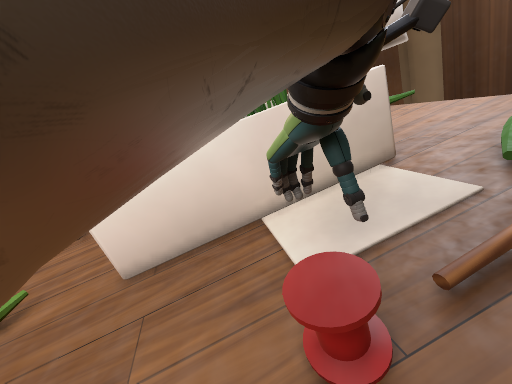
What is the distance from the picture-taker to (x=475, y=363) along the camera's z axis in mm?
220

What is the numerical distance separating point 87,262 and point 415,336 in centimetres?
89.9

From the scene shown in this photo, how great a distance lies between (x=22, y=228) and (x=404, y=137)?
3.220 ft

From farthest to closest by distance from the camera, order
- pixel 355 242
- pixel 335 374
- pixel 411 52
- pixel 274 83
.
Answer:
pixel 411 52 > pixel 355 242 > pixel 335 374 > pixel 274 83

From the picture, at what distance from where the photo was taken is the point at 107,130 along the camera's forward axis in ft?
0.086

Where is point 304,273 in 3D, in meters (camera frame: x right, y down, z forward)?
(0.056, 0.094, 0.268)

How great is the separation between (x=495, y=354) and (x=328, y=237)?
0.832 feet

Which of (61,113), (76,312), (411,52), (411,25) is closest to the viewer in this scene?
(61,113)

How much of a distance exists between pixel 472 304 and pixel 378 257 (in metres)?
0.122

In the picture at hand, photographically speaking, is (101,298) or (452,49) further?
(452,49)

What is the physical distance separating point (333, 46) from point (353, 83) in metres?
0.096

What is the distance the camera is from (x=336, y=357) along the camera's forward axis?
0.251m

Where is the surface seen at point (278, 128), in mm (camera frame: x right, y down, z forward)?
(56, -157, 571)

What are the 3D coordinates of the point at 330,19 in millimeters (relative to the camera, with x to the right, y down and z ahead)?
(23, -53, 71)

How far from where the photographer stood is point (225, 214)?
0.596 metres

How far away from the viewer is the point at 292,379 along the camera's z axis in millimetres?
260

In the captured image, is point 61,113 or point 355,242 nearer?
point 61,113

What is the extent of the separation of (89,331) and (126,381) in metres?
0.188

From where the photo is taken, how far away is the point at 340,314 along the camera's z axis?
8.22 inches

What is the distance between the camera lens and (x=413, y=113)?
1.045 metres

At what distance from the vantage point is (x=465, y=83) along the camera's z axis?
194.2cm

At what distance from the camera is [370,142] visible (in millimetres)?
652

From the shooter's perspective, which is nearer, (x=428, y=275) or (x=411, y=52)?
(x=428, y=275)
